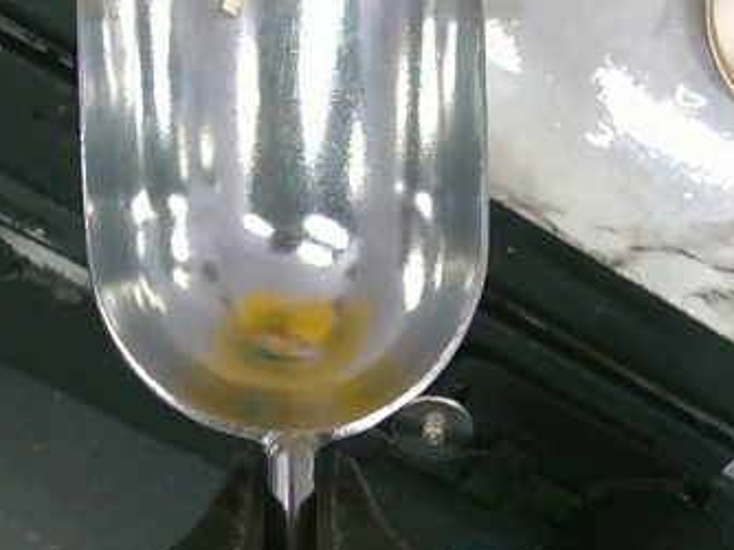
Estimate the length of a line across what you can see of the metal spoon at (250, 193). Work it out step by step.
Actual size ~ 6.0 cm
Opposite edges: (86, 197), (483, 189)
Apparent size = sqrt((483 - 86)**2 + (197 - 189)**2) = 397 px
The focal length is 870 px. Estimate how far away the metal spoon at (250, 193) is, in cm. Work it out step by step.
Depth = focal length * actual size / apparent size = 870 * 6.0 / 397 = 13.1 cm
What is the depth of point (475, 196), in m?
0.131
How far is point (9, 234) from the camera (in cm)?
30.3
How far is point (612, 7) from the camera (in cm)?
23.1
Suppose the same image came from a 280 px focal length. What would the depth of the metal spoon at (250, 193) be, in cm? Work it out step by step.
Depth = focal length * actual size / apparent size = 280 * 6.0 / 397 = 4.2 cm
